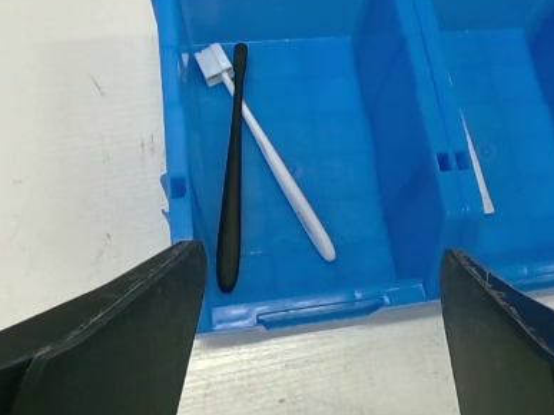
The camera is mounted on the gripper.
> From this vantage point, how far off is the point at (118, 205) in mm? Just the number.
399
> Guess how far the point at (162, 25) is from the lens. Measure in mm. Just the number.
311
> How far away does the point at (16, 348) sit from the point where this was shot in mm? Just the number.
84
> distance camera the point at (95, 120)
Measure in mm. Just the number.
419
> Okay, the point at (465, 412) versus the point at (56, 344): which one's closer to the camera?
point at (56, 344)
